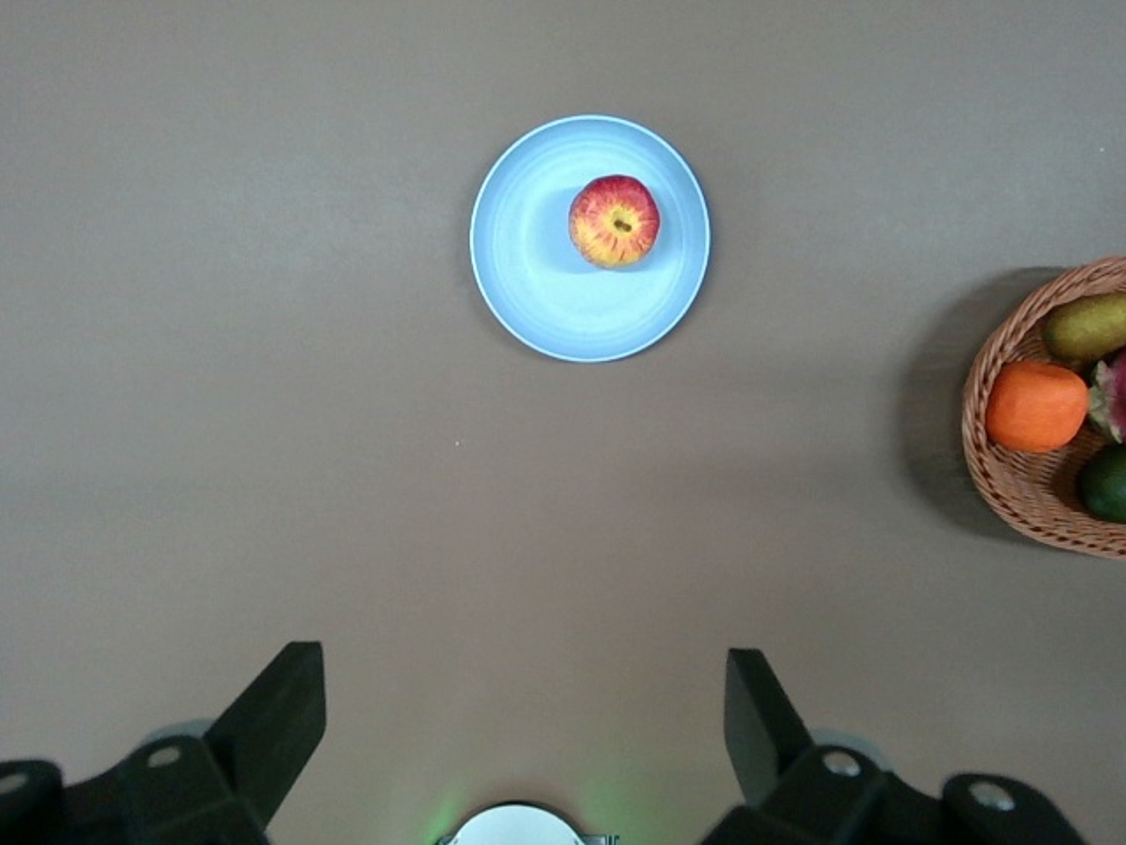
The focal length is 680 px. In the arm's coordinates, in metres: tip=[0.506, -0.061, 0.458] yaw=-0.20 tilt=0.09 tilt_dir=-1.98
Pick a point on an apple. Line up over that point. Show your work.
Apple: at (616, 219)
Going straight down, the gripper lands at: (566, 410)
Gap right in the image ≈ 0.043 m
Gap up in the image ≈ 0.159 m
Image right, in the arm's axes = (cos(yaw), sin(yaw)) = (cos(-0.20), sin(-0.20)) = (0.980, -0.199)
Image up, in the arm's axes = (-sin(yaw), cos(yaw)) = (0.199, 0.980)
Move = gap right × image right + gap up × image up = 0.043 × (0.980, -0.199) + 0.159 × (0.199, 0.980) = (0.074, 0.147) m
Target = tip + move = (0.506, -0.061) + (0.074, 0.147) = (0.580, 0.086) m
Length of the move = √(0.074² + 0.147²) = 0.165 m
Lined up already (within 0.02 m)? 0.165 ≥ 0.02, so no
